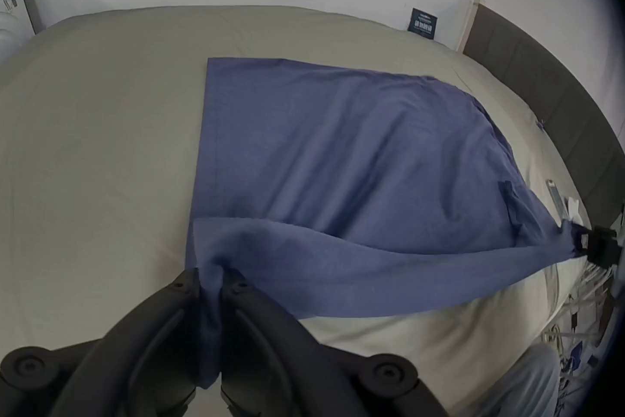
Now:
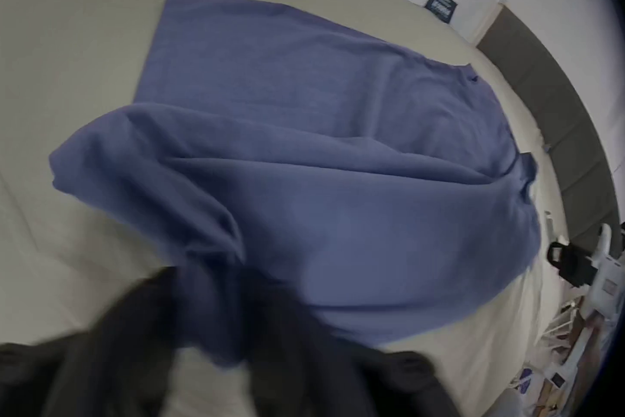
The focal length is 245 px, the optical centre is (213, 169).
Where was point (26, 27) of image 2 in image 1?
[102, 85]
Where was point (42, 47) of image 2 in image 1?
[124, 101]
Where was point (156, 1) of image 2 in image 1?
[198, 66]
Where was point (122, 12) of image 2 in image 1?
[176, 76]
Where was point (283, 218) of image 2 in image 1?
[296, 182]
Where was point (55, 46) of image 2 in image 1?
[136, 100]
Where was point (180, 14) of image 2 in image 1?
[218, 75]
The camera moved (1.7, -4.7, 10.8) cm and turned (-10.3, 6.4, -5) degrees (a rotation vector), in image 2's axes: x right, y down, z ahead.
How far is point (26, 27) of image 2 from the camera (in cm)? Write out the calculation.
Match in image 1: (102, 85)
Lens distortion: too large to triangulate
Estimated depth ≈ 20.2 cm
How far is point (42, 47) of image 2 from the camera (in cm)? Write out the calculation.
Match in image 1: (124, 101)
Lens distortion: too large to triangulate
Estimated depth ≈ 18.2 cm
